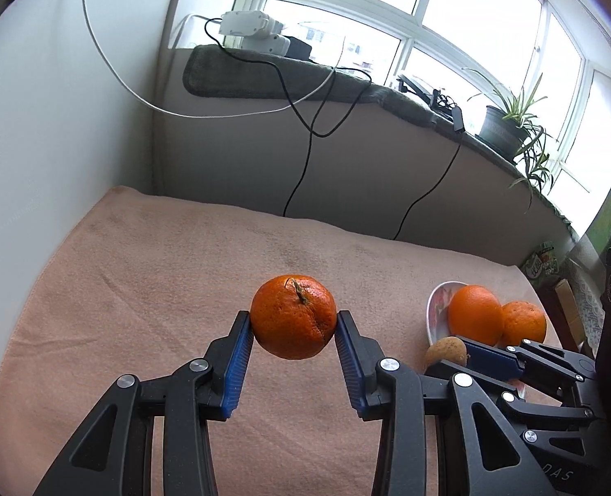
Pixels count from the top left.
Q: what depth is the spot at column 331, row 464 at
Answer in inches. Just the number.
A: 4.8
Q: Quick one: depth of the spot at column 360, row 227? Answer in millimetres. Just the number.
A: 496
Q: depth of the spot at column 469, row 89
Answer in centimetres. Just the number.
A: 94.6
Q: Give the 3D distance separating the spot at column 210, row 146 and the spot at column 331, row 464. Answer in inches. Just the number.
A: 17.3
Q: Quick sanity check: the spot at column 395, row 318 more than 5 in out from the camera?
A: yes
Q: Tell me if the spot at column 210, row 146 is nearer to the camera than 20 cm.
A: no
